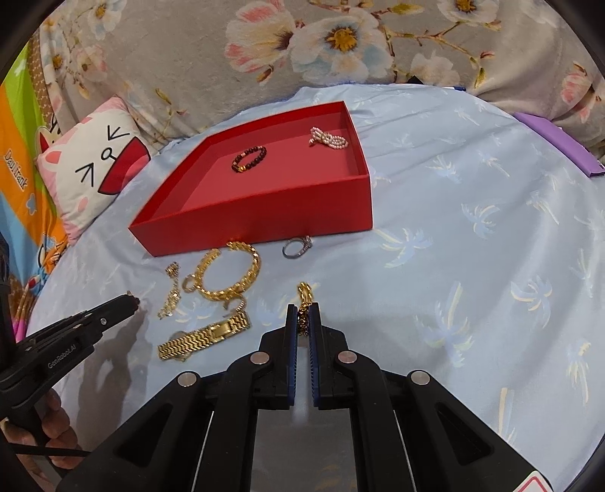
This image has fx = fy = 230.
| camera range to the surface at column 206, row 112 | 51 cm |
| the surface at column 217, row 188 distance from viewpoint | 30 cm |
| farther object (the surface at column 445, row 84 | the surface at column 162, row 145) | the surface at column 162, row 145 |
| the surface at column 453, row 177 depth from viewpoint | 20 cm |
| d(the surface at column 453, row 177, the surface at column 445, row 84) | 41 cm |
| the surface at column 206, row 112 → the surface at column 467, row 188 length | 63 cm |
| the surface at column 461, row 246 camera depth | 15 cm |
